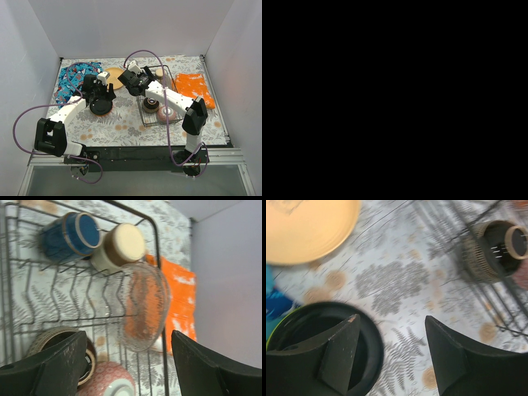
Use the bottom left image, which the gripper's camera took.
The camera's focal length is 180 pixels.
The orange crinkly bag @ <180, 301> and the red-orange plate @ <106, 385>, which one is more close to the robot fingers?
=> red-orange plate
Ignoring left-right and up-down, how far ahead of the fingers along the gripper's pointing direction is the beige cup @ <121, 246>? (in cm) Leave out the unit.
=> 18.4
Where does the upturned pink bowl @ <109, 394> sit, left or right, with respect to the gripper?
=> left
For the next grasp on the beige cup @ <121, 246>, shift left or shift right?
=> left
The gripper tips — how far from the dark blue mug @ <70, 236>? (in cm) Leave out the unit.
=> 17.2
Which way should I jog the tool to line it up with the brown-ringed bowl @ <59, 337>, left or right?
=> left
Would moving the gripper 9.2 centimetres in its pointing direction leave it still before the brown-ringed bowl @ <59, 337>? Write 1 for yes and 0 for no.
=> 0
